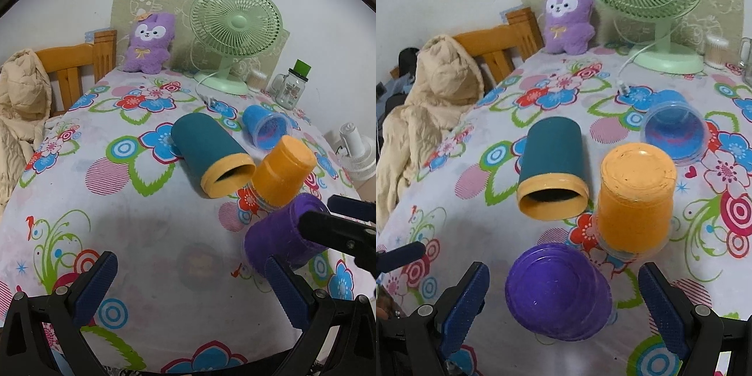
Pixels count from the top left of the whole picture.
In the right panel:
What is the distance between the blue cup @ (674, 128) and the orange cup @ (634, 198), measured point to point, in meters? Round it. approx. 0.19 m
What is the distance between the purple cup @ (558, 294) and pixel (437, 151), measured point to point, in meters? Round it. approx. 0.37 m
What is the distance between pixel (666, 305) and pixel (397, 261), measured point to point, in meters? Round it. approx. 0.22 m
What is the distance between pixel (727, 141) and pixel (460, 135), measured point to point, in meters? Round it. approx. 0.44 m
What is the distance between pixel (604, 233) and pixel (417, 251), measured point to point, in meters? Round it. approx. 0.18 m
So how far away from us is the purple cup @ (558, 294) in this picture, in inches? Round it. approx. 4 in
